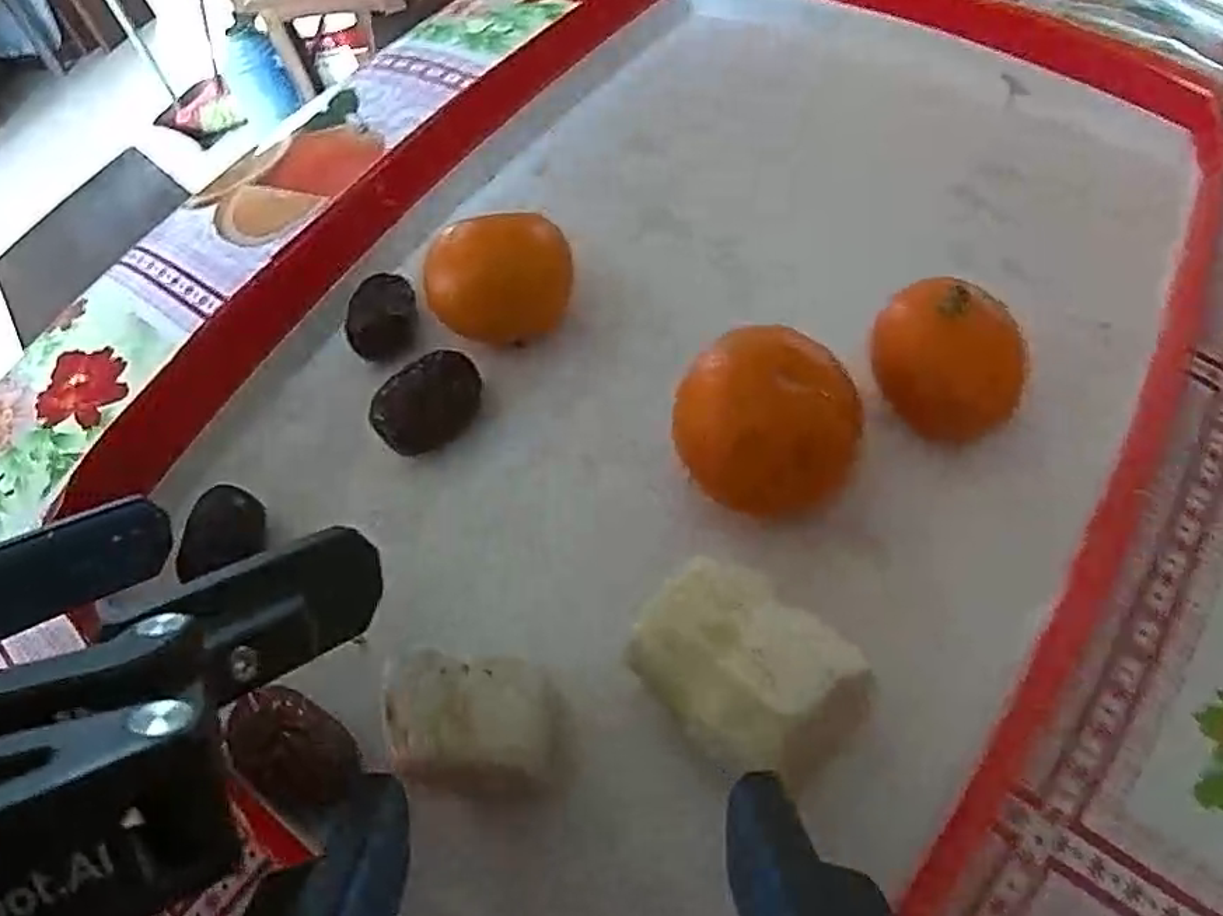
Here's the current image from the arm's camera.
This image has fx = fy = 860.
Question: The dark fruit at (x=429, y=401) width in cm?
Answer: 2.7

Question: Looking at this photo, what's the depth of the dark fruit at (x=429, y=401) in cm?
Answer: 18.8

